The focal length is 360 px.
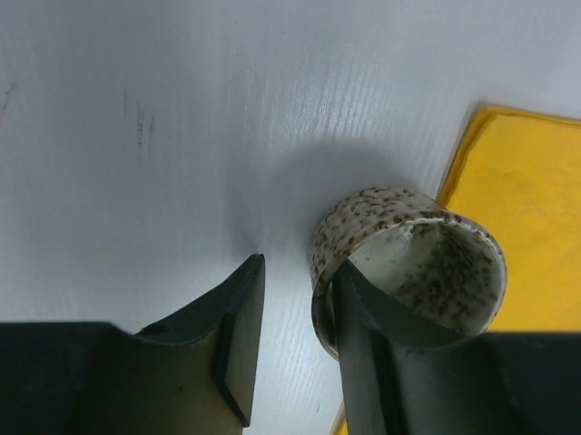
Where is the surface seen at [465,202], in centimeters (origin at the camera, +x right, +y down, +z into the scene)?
(7.7, -0.7, 15.9)

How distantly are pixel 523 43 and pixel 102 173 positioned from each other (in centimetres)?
15.5

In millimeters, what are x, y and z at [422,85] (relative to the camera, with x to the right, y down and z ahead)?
(46, -48, 127)

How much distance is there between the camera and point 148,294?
0.14m

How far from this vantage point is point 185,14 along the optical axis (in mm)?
99

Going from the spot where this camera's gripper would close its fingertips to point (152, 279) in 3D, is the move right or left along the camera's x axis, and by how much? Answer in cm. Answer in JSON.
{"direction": "left", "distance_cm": 5.7}

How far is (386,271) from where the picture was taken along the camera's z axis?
16.1 cm

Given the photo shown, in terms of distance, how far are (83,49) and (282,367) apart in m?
0.16

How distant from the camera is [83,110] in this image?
0.10m

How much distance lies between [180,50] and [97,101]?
0.03 metres

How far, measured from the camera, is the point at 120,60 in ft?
0.33

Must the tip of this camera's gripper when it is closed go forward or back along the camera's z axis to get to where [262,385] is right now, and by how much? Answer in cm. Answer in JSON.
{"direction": "forward", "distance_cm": 4.1}

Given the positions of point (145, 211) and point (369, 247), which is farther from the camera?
point (369, 247)

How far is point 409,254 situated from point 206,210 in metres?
0.09

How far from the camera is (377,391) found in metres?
0.06

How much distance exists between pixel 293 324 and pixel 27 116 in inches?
5.20

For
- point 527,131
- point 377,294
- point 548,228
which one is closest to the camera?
point 377,294

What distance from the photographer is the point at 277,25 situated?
10.6cm

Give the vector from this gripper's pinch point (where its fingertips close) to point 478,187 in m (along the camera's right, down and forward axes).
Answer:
(0.081, -0.033, 0.007)

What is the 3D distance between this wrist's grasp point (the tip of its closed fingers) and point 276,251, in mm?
10

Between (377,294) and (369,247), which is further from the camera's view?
(369,247)

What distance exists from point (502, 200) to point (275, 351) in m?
0.13

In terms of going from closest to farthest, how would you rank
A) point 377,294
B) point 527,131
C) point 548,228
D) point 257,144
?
point 377,294
point 257,144
point 527,131
point 548,228

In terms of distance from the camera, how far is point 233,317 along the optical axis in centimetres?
8.3

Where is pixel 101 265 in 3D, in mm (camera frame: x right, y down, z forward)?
(-72, 17, 130)

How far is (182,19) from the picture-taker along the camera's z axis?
0.325ft
